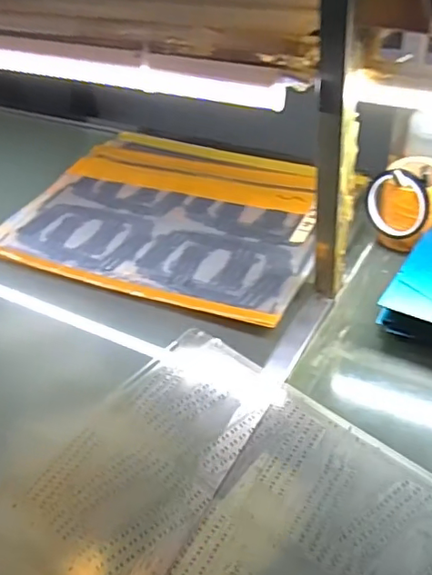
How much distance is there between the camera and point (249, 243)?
84.1 cm

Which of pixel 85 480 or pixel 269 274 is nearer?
pixel 85 480

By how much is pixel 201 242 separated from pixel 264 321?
19.6 cm

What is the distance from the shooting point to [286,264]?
2.596 ft

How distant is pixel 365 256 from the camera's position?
79.7 centimetres

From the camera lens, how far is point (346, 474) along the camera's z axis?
0.547 meters

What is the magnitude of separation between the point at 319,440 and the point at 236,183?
1.707 feet

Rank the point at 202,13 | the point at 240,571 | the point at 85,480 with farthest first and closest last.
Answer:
the point at 202,13, the point at 85,480, the point at 240,571

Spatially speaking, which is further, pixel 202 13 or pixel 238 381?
pixel 202 13

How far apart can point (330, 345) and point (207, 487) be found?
0.795ft

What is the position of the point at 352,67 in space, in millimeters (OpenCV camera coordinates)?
(131, -208, 557)

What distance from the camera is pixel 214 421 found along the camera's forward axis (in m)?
0.611

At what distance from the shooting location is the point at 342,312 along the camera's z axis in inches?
28.58

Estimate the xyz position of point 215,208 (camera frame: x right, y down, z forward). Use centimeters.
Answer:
(-0.1, -12.6, 92.0)

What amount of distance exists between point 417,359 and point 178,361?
0.293 meters

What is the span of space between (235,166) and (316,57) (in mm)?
462

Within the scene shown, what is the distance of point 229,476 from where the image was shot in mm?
561

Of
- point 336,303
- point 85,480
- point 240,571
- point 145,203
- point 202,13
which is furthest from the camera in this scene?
point 202,13

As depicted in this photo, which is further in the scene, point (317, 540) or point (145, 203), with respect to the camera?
point (145, 203)

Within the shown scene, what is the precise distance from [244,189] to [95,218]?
0.819 feet

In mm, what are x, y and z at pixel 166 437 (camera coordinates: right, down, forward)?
(-54, 166, 601)

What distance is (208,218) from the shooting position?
90.0 centimetres

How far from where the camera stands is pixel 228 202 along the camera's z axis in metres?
0.929
